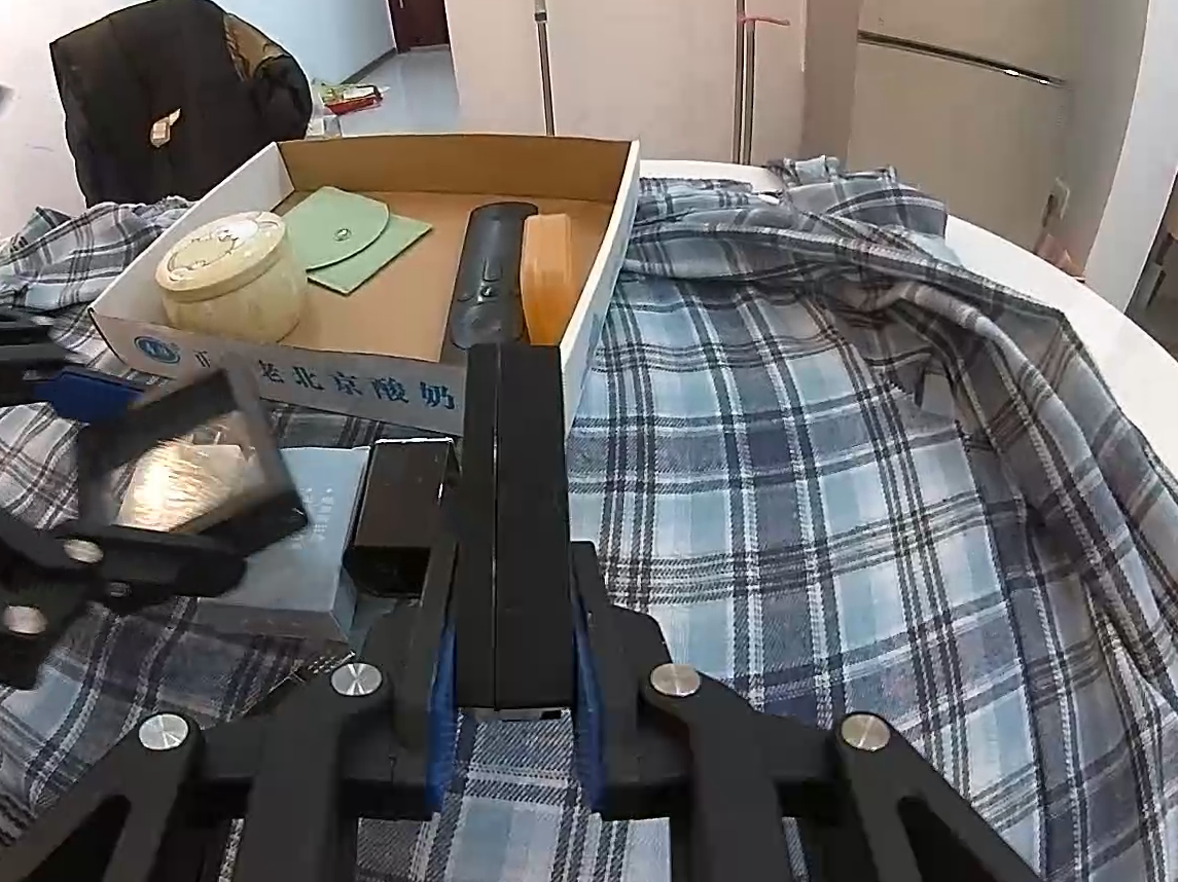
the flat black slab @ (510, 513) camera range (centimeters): 10.9
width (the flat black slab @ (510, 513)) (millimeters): 20
